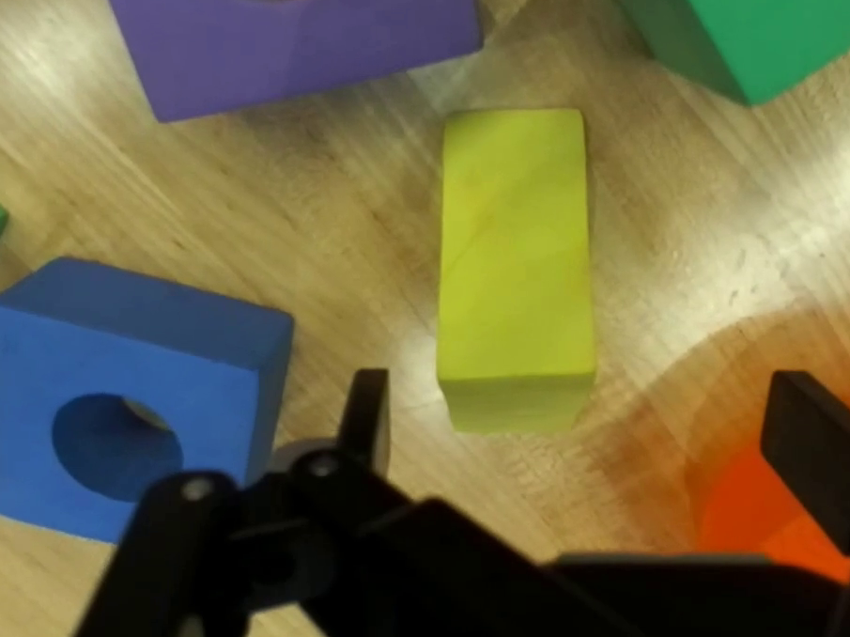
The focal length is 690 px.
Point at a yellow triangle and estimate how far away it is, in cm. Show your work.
Pixel: (516, 253)
Opposite edges: (440, 271), (590, 271)
Size in the image = 590 - 440 = 150 px
Real size ~ 3.7 cm
Depth = focal length * real size / size in the image = 690 * 3.7 / 150 = 17.0 cm
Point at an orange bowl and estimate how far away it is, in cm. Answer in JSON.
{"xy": [761, 506], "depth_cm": 19.3}
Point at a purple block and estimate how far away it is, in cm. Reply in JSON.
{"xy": [291, 45], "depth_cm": 14.8}
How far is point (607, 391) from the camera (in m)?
0.224
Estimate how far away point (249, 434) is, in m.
0.195
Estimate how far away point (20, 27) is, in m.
0.190
